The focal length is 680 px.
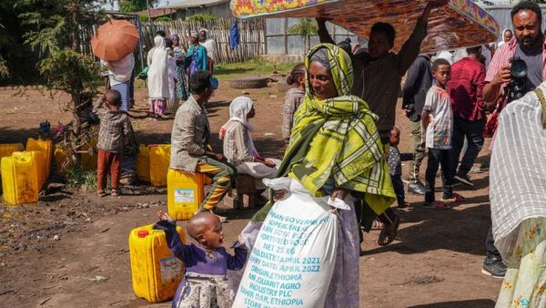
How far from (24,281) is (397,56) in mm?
3957

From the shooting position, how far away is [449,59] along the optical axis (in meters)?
12.0

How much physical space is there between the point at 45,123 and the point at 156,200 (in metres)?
2.35

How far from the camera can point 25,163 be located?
27.7 ft

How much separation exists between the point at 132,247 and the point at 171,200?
2.21 metres

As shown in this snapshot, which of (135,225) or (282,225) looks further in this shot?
(135,225)

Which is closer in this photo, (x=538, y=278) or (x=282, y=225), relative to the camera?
(x=538, y=278)

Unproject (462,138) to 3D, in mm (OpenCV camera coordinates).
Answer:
(2494, -197, 8922)

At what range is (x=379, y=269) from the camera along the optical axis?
19.5ft

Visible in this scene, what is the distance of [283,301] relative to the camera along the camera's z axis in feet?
12.1

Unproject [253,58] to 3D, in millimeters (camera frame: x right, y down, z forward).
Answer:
(-860, -4179, 29828)

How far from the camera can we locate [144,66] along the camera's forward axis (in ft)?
72.6

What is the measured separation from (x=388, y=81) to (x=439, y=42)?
3.56 feet

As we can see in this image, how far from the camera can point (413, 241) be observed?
675cm

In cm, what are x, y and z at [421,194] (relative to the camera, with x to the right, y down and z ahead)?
(192, 52, 875)

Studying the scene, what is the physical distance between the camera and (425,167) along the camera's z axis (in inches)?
405

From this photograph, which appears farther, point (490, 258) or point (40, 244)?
point (40, 244)

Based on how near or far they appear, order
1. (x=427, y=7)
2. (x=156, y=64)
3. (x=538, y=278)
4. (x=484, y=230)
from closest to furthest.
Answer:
(x=538, y=278)
(x=427, y=7)
(x=484, y=230)
(x=156, y=64)

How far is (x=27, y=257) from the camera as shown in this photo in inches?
273

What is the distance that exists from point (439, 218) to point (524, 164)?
4.31 metres

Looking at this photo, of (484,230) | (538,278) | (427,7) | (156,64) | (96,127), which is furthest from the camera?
(156,64)

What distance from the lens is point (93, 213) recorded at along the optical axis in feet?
27.3

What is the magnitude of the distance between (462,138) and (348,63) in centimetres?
535
